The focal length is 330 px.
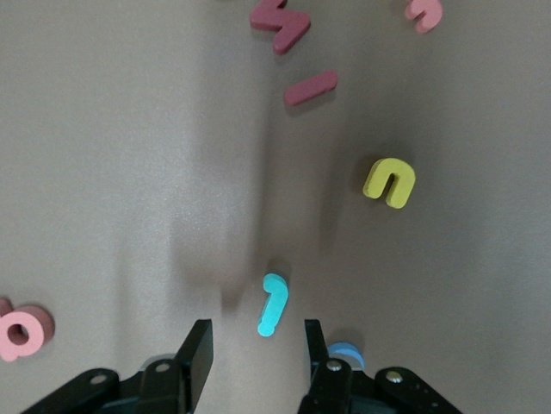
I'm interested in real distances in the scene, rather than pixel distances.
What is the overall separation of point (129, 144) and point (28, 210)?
0.209ft

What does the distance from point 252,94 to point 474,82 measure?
12.2 cm

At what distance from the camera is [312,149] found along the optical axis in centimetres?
18.0

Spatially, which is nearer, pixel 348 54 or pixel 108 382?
pixel 108 382

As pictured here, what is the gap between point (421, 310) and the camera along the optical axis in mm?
194

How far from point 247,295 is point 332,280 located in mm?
49

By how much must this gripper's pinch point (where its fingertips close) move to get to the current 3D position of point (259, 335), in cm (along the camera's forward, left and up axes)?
(2.5, 0.0, -0.8)

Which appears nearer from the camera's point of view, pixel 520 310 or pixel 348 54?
pixel 348 54

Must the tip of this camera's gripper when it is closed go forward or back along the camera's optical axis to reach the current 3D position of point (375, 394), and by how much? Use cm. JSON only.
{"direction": "back", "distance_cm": 5.7}

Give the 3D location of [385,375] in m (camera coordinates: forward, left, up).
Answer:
(0.108, -0.035, -0.054)

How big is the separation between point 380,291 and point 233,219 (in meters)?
0.093

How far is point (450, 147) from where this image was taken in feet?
0.606

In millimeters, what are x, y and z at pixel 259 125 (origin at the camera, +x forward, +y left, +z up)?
(177, 10, 45)

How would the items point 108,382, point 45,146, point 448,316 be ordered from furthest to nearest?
point 448,316, point 45,146, point 108,382

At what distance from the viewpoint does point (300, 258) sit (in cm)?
18.6

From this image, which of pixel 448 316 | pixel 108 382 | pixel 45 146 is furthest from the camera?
pixel 448 316

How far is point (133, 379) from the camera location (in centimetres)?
11.7

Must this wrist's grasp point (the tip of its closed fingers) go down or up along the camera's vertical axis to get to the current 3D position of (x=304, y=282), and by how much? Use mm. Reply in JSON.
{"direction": "up", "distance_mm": 22}

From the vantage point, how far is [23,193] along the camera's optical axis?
17.2cm

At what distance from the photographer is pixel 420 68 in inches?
7.05

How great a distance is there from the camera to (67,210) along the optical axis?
6.88 inches

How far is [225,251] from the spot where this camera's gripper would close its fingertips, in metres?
0.048

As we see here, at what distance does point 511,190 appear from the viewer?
0.190m

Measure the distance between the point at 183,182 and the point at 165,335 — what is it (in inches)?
3.38

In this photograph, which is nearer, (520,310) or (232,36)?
(232,36)

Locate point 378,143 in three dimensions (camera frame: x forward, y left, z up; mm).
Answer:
(182, -55, 37)

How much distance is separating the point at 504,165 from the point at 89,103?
22.8 cm
